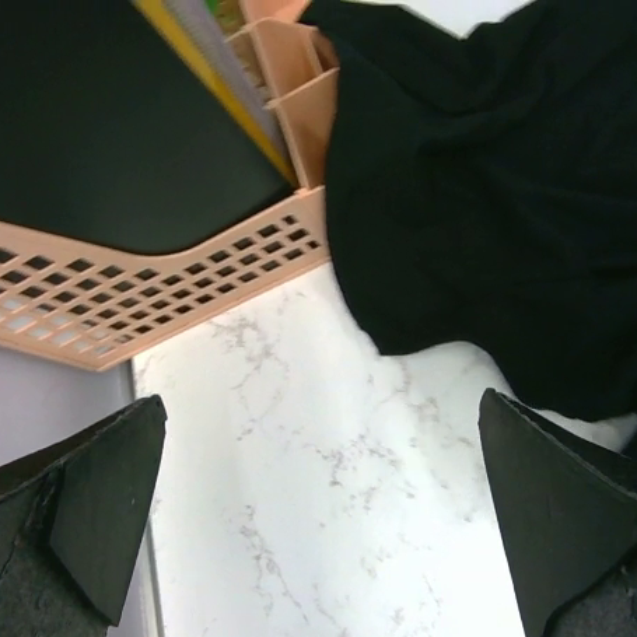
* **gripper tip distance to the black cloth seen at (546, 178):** 30.8 centimeters
